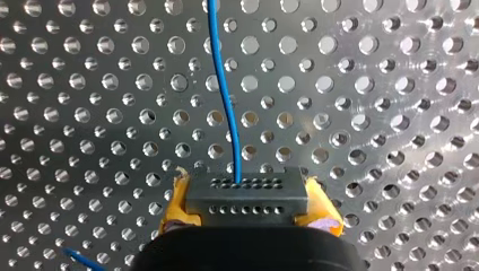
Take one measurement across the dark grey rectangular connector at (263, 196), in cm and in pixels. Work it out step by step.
Actual size: about 4.3 cm
Edge pixels: (186, 200), (306, 195)
Size in the image = sqrt((306 - 186)^2 + (200 - 195)^2) = 120 px
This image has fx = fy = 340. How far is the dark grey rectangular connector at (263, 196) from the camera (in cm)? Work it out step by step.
Depth = focal length * actual size / size in the image = 340 * 4.3 / 120 = 12.2 cm
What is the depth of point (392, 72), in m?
0.176
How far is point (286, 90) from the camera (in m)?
0.185
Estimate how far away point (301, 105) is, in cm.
18.8
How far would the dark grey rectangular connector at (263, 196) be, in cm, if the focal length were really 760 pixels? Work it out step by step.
Depth = focal length * actual size / size in the image = 760 * 4.3 / 120 = 27.2 cm
